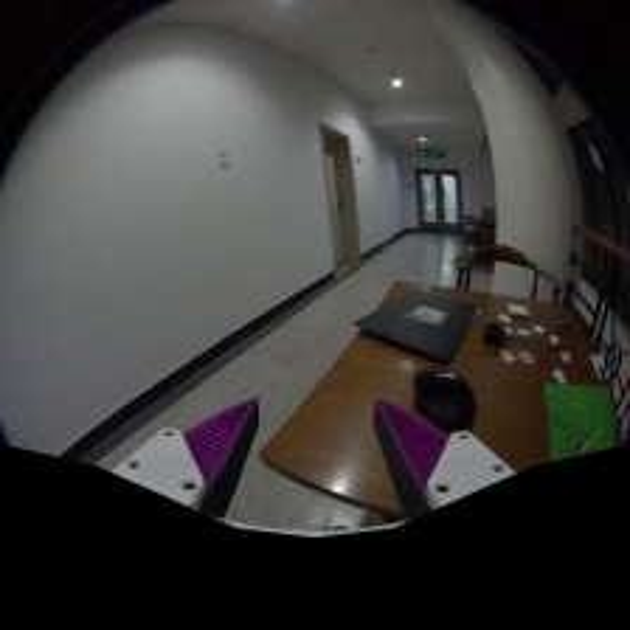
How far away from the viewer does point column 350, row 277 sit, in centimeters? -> 328.9 centimeters
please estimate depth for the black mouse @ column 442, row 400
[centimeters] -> 28.2 centimeters
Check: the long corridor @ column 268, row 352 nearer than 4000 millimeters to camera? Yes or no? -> yes
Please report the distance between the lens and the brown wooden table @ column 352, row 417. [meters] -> 0.326 meters
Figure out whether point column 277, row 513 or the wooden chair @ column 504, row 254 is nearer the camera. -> point column 277, row 513
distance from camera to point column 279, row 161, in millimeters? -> 1952 millimeters
